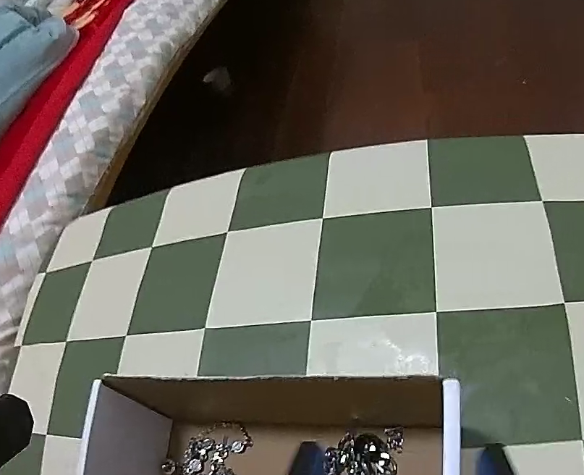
Let me know whether the surface at 483,396 is farther from the camera than 30 cm.
no

Need depth of the surface at 242,472 from the camera.
approximately 22.1 cm

Which would the camera see as farther away: the surface at 470,45 or the surface at 361,21?
the surface at 361,21

I'd like the distance from the camera to the surface at 451,344.
approximately 22.4 cm

